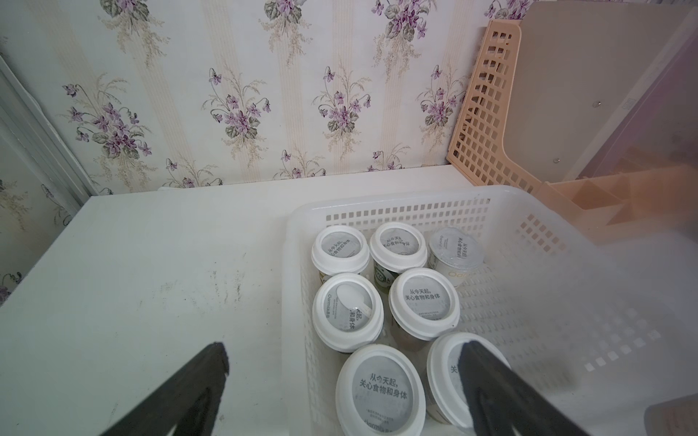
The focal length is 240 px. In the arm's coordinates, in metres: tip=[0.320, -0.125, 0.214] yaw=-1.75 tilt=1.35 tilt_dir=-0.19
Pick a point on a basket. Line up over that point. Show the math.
Basket: at (520, 280)
Spot straight below the gripper: below the image
Error right in the image ~ 0.262 m
Error up in the image ~ 0.173 m
Image right, in the arm's axes = (cos(yaw), sin(yaw)) = (cos(-1.75), sin(-1.75)) = (-0.178, -0.984)
Image up, in the arm's axes = (-sin(yaw), cos(yaw)) = (0.984, -0.178)
Move = error right * image right + error up * image up = 0.262 * (-0.178, -0.984) + 0.173 * (0.984, -0.178) = (0.124, -0.289) m
New position = tip + move = (0.320, -0.125) + (0.124, -0.289) = (0.444, -0.414) m
Length of the move = sqrt(0.124**2 + (-0.289)**2) = 0.314 m
Lined up before the move (within 0.02 m)? 0.314 >= 0.02, so no
